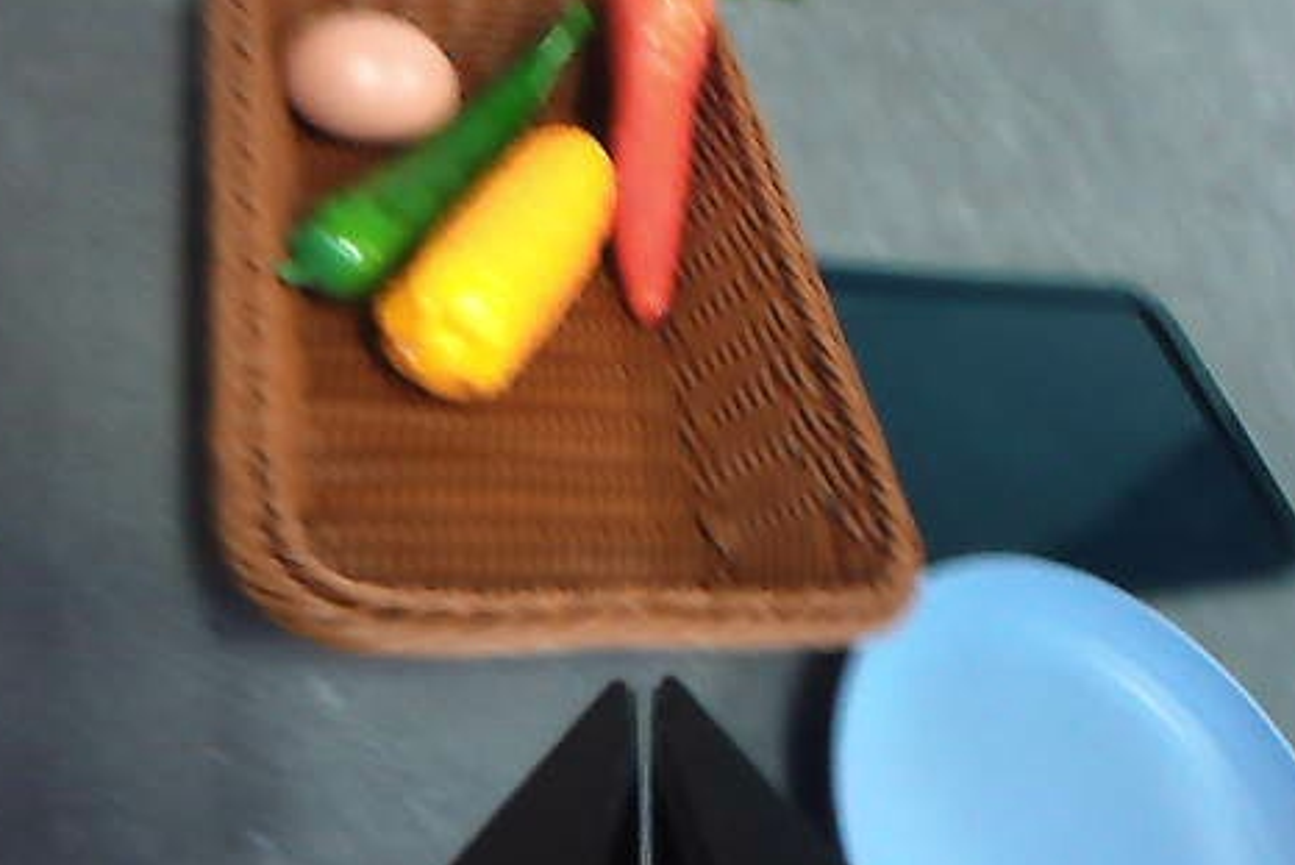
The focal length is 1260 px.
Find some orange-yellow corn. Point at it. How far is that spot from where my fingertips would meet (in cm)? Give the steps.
Where the fingertips would meet: pixel (656, 714), depth ≈ 12.3 cm
Orange-yellow corn: pixel (490, 260), depth ≈ 37.9 cm
Ahead = object depth - fingertip depth = 37.9 - 12.3 = 25.6 cm
Right of the fingertips ≈ -4.8 cm
Down from the fingertips ≈ -7.5 cm
Distance = √(ahead² + right² + down²) = √(25.6² + (-4.8)² + (-7.5)²) = 27.1 cm
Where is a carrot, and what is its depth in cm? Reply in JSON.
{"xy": [657, 118], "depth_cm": 46.3}
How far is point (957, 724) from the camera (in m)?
0.418
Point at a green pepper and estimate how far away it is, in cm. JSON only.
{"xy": [418, 190], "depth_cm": 40.7}
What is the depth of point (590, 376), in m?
0.436
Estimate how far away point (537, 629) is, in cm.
30.4
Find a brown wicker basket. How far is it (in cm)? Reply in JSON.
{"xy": [401, 477], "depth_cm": 38.0}
